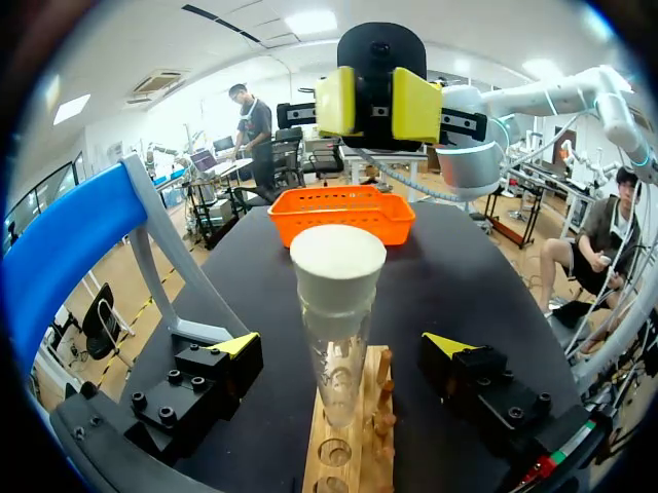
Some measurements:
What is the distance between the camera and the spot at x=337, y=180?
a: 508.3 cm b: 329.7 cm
b
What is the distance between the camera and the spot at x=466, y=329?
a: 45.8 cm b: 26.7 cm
b
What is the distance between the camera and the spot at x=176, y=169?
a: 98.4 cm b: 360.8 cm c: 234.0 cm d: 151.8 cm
c
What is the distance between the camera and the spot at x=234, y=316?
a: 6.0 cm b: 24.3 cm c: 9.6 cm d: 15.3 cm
b
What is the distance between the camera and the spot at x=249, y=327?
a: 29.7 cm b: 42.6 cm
a
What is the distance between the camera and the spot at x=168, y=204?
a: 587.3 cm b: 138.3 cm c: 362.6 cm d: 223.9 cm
c
